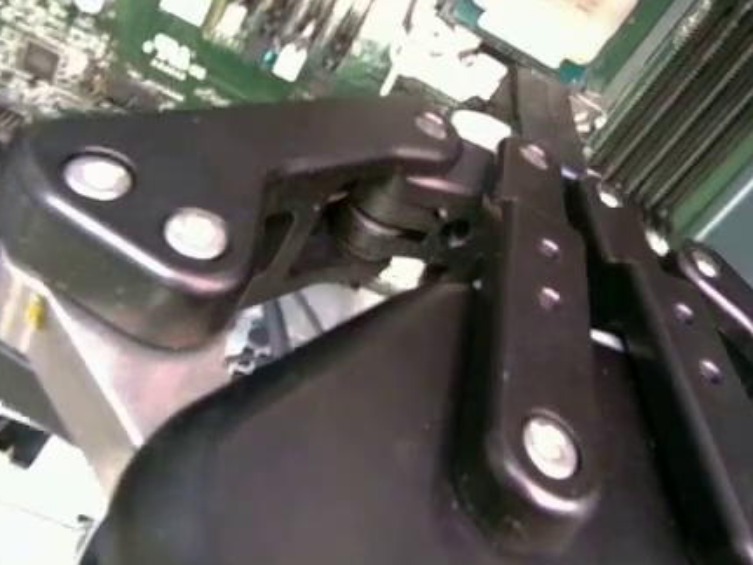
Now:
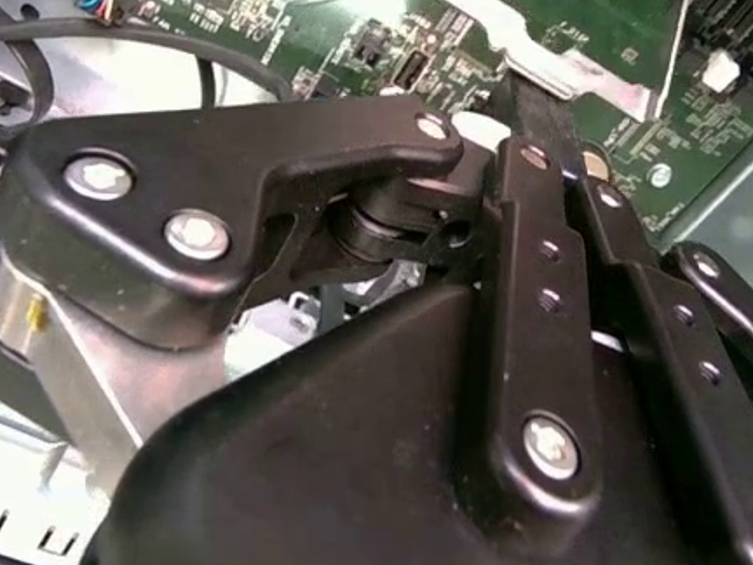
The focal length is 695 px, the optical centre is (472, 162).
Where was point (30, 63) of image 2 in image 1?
hidden
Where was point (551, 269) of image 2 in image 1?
on the gripper
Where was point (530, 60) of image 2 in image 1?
hidden
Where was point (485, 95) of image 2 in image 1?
hidden
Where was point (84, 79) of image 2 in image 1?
hidden
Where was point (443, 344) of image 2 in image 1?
on the gripper
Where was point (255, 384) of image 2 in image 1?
on the gripper
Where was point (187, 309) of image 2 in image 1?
on the gripper
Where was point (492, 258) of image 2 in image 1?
on the gripper
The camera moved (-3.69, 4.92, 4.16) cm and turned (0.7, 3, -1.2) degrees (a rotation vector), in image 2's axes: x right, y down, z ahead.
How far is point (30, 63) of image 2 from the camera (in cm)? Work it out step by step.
In image 1: hidden, so can't triangulate
Depth by eye: about 19.4 cm
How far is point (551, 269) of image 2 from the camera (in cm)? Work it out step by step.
In image 1: it moves with the camera, so can't triangulate
Depth by eye: about 9.0 cm
